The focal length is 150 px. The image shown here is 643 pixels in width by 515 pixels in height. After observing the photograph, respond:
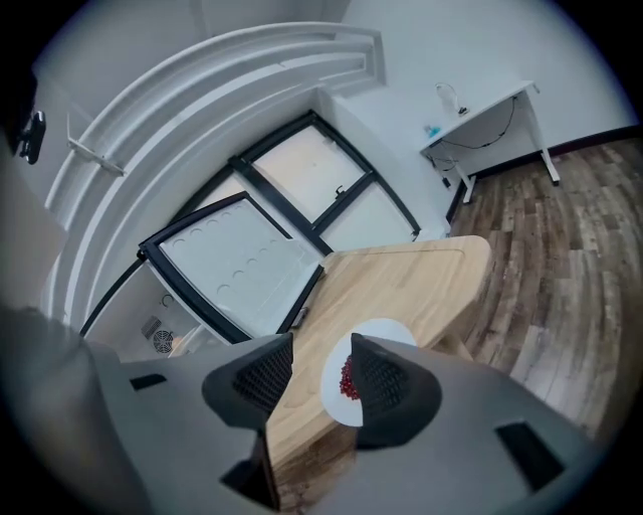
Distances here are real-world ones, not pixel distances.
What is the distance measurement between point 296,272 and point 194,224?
14.28 inches

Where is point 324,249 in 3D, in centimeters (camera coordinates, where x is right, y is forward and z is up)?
(2.9, 115.9, 8.2)

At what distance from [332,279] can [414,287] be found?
350mm

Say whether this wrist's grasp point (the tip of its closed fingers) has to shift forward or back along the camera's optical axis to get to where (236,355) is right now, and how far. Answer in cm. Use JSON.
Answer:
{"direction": "back", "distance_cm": 3.9}

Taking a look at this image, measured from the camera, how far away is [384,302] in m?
0.260

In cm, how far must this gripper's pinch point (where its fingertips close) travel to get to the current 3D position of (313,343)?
26.0

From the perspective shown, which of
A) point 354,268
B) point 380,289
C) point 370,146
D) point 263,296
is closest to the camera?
point 380,289

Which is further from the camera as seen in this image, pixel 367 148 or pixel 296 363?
pixel 367 148

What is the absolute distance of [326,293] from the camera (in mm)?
496

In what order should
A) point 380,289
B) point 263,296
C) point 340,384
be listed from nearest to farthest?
point 340,384 < point 380,289 < point 263,296

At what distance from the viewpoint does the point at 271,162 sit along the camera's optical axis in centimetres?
109.4

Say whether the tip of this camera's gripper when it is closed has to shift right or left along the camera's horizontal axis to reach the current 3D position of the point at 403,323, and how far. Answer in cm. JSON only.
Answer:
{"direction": "right", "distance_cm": 12.7}

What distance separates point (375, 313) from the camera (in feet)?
0.843

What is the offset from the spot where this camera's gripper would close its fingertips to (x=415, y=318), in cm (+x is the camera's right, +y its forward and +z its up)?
(13.9, 7.7, -2.7)

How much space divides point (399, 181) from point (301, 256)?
49.50 inches

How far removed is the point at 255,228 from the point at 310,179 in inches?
35.62

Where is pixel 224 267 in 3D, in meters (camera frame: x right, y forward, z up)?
(-0.268, 0.385, -0.018)

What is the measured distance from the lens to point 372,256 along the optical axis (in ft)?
1.424

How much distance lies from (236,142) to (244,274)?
109.0 centimetres

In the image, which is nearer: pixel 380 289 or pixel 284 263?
pixel 380 289

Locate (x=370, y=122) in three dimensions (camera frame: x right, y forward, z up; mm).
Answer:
(429, 1001, 1188)

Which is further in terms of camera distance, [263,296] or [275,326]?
[263,296]

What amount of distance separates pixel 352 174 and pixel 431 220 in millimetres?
896

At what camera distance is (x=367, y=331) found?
8.96 inches

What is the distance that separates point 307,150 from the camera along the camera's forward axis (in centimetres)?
117.9

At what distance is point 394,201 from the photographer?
4.590 feet

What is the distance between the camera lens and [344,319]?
1.031 feet
